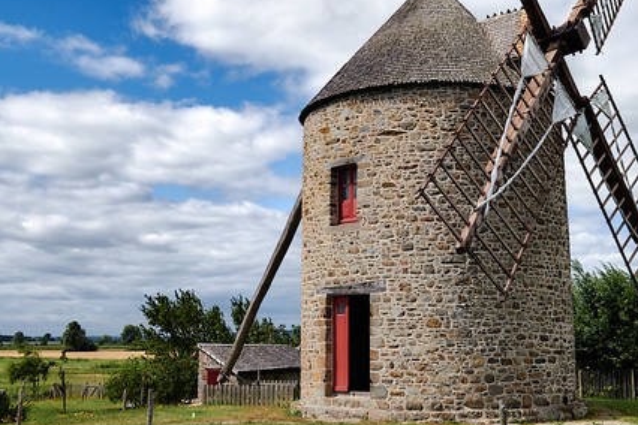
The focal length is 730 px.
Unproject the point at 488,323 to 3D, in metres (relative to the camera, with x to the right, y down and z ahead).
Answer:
(3.65, 2.39, 15.39)

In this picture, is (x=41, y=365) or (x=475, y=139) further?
(x=41, y=365)

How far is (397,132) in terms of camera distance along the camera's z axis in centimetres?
1630

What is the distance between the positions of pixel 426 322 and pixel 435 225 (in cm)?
210

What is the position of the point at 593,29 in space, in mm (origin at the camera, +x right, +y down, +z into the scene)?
(6849, -4584, 17671)

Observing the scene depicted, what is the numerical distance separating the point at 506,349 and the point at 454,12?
858 cm

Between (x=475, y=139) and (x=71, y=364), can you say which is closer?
(x=475, y=139)

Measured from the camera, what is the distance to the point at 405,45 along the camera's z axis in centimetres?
1745

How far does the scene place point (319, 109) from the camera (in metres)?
18.0

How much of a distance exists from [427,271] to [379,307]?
53.1 inches

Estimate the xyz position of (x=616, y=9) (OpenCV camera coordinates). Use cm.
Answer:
(786, -538, 1869)

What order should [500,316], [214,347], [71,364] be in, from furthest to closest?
[71,364] → [214,347] → [500,316]

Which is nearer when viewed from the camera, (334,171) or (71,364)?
(334,171)

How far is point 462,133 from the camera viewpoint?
15743mm

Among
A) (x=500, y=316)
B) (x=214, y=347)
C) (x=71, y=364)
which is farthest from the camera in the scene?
(x=71, y=364)

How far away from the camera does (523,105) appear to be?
15727 millimetres

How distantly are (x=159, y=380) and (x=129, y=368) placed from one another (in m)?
1.36

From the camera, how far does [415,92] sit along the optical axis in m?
16.3

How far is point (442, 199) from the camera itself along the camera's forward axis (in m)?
15.8

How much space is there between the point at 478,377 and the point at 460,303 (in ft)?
5.30

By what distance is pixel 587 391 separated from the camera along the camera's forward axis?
25.7 m

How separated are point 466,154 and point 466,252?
10.2 ft

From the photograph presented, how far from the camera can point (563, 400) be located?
639 inches
